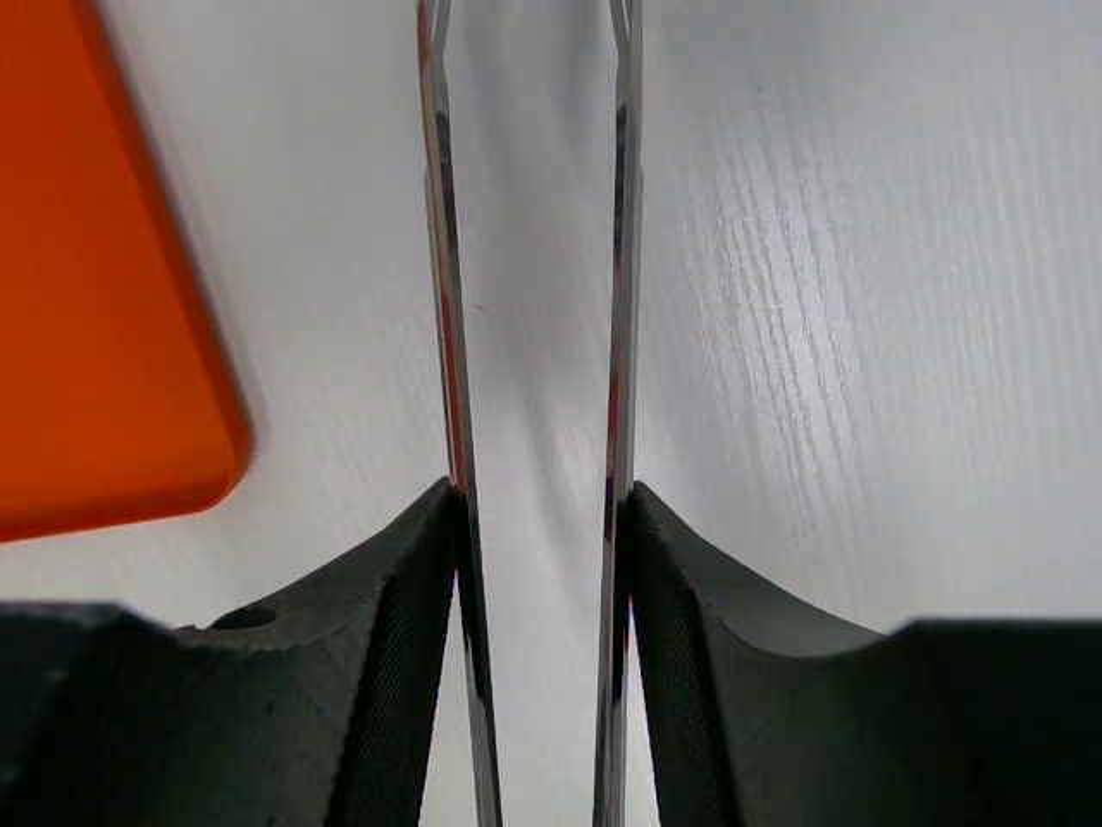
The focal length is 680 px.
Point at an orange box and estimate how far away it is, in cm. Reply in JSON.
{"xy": [124, 429], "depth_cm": 21.5}
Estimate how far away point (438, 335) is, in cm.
19.9
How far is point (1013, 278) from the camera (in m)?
0.183
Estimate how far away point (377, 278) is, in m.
0.194
